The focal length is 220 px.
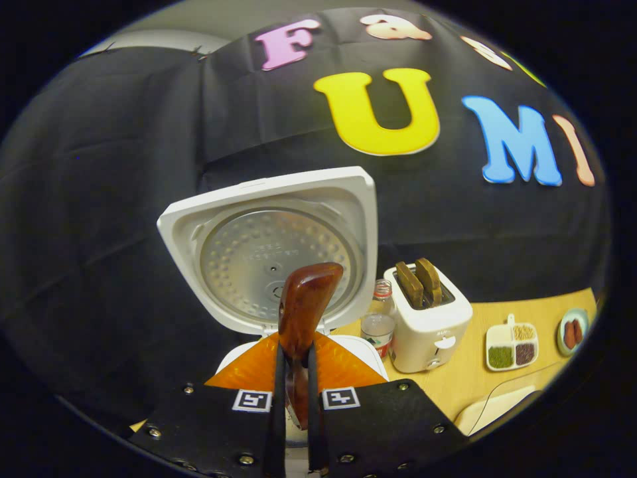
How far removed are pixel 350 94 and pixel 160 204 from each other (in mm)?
679

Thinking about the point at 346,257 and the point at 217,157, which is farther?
the point at 217,157

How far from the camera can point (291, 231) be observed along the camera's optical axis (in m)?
0.197

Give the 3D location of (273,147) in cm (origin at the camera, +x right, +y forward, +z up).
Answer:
(-11.9, 54.1, 29.5)

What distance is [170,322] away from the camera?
0.546m

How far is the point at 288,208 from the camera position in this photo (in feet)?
0.607

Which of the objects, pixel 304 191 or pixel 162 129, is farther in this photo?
pixel 162 129

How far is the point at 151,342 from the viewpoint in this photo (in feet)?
1.513

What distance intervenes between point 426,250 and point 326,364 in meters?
0.530

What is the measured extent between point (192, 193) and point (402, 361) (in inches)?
30.44

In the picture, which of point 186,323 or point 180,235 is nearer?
point 180,235

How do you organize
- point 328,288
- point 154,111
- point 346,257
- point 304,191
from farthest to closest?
point 154,111 > point 346,257 > point 304,191 > point 328,288

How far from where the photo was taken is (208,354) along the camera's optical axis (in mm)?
644

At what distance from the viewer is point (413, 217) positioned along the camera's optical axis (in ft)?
1.692

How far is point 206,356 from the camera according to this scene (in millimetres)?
633

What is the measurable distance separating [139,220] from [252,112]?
51.6 cm

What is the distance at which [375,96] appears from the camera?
41.7 cm

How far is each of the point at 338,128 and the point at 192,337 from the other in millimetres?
907

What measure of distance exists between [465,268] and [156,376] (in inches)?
43.55

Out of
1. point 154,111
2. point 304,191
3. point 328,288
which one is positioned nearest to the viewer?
point 328,288

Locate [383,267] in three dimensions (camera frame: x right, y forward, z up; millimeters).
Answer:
(185, 576, -88)

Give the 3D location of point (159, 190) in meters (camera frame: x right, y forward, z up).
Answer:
(-0.513, 0.538, 0.188)

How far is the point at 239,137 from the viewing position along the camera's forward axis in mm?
556
